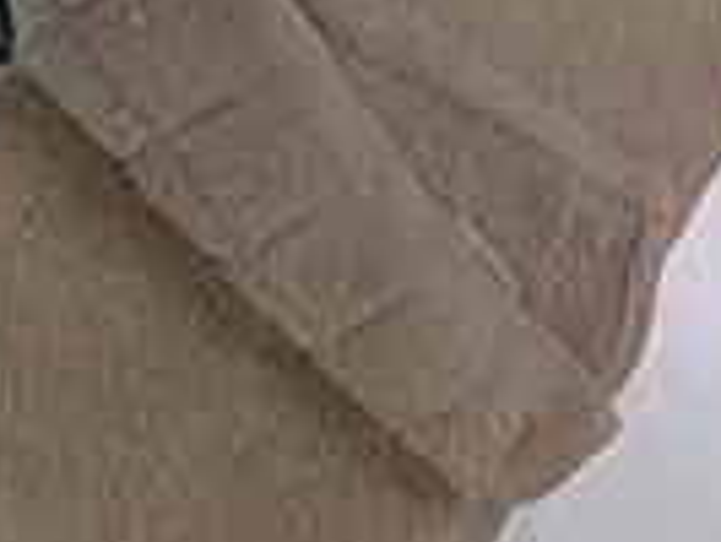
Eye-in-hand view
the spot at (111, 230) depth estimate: 10.4 inches.
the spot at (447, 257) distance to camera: 10.4 inches.
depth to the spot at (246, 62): 9.5 inches.
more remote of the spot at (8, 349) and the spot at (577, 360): The spot at (577, 360).
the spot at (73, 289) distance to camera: 10.2 inches.
